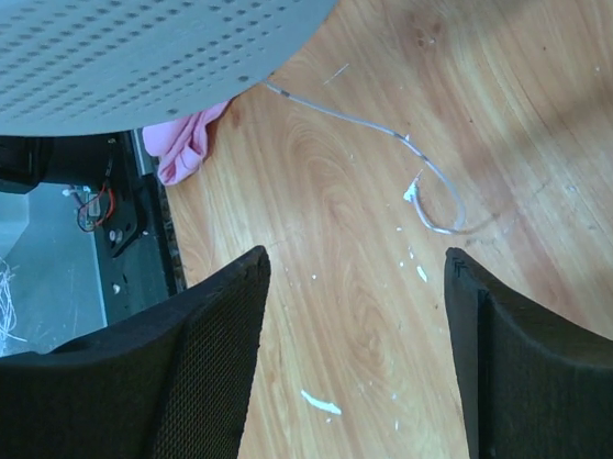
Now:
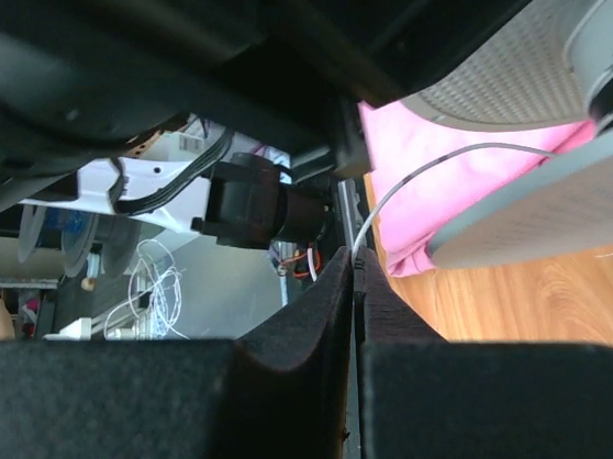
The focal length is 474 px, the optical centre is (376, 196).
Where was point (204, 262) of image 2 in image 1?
[32, 252]
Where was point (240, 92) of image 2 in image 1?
moved
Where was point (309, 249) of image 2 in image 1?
[104, 192]
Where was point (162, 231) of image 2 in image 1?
out of view
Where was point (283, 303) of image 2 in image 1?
[96, 265]
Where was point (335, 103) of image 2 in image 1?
moved
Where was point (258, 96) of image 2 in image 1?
moved
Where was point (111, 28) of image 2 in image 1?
moved
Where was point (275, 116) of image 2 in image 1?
moved
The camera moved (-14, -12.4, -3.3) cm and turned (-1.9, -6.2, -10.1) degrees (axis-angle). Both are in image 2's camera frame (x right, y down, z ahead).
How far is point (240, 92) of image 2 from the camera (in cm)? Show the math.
Match in image 1: it moved, so can't triangulate
Depth ≈ 8.3 cm
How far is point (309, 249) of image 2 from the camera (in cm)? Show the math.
Match in image 1: (104, 192)
Lens distortion: small
Without the rotation = (104, 192) rotated by (1.9, 6.2, 10.1) degrees = (174, 136)
Disparity in x = 174 - 309 = -135 px
Pixels from centre = 174 - 376 = -202 px
Depth = (focal length * move right - pixels from centre * move ahead) / disparity = (474 * (-14) - (-202) * (-3.3)) / (-135) = (-6636 - 666.6) / (-135) = -7302.6 / (-135) = 54.1 cm
